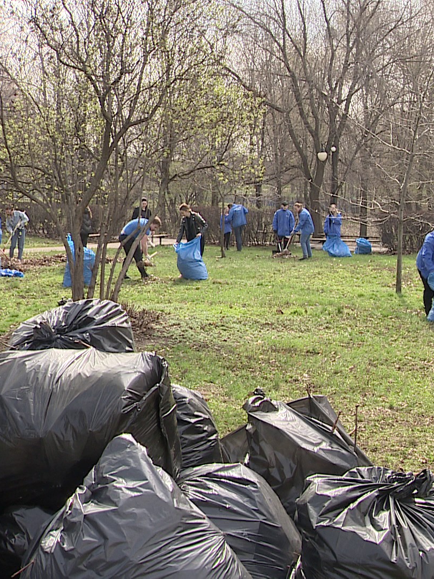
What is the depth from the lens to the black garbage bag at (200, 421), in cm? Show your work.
Edges: (183, 386), (193, 467)
Physical size across the view ≈ 37.6 cm
Size in pixels = √((193 - 183)² + (467 - 386)²) = 82 px
Focal length ≈ 710 px
Distance from the camera = focal length · physical size / size in pixels = 710 · 37.6 / 82 = 325.6 cm
